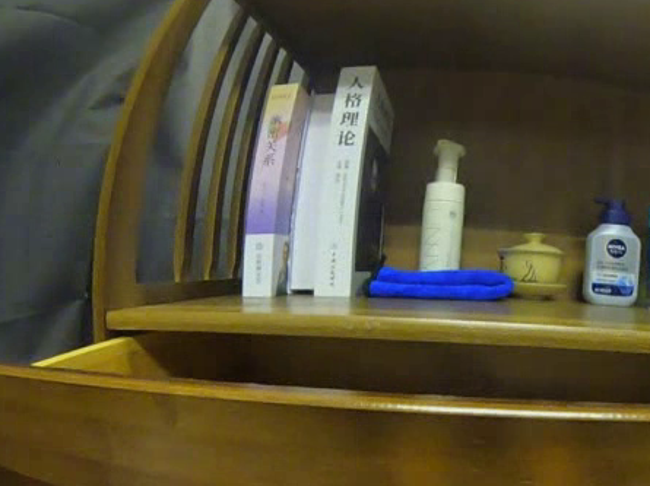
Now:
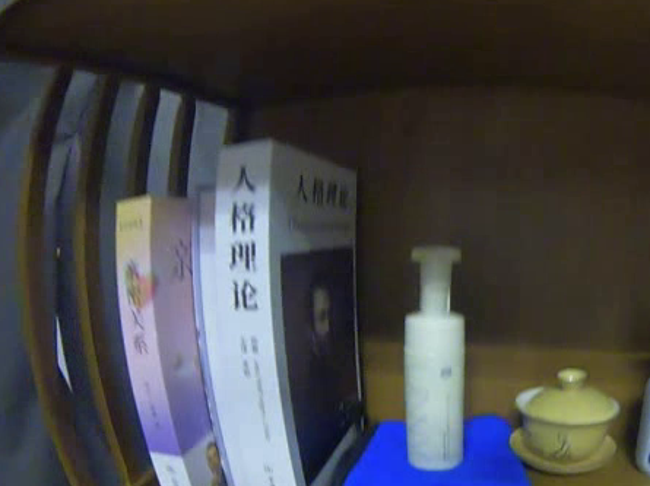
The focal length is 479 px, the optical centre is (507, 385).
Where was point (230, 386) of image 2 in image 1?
[319, 192]
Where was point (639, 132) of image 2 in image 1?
[579, 98]
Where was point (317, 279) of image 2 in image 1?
[376, 155]
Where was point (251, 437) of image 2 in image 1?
[328, 223]
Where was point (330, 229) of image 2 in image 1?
[384, 133]
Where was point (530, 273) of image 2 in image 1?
[505, 181]
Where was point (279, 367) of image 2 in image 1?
[357, 183]
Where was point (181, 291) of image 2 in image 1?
[298, 140]
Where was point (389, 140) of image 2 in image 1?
[416, 98]
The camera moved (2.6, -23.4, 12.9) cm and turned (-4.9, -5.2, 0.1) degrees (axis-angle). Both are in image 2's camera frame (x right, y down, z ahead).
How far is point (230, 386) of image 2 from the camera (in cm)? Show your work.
Match in image 1: (319, 192)
Lens distortion: too large to triangulate
Estimated depth ≈ 25.0 cm
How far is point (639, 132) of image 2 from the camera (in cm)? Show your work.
Match in image 1: (579, 98)
Lens distortion: too large to triangulate
Estimated depth ≈ 35.2 cm
